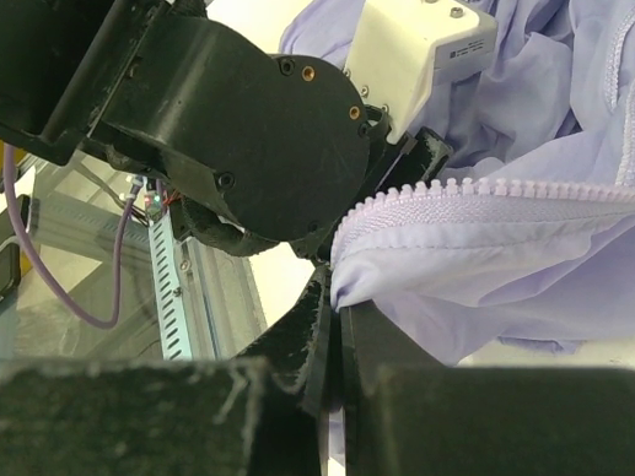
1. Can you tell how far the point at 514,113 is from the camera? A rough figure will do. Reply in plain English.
Along the camera's viewing axis, the point at 514,113 is 28 cm out.
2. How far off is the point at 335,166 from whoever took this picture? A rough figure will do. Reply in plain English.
The point at 335,166 sits 15 cm from the camera.
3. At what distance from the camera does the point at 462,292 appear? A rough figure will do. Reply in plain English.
The depth of the point at 462,292 is 13 cm.
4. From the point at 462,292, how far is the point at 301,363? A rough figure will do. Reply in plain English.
The vector from the point at 462,292 to the point at 301,363 has a length of 7 cm.
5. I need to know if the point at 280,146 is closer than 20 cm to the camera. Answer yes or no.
yes
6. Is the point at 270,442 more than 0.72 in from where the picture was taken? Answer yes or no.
yes
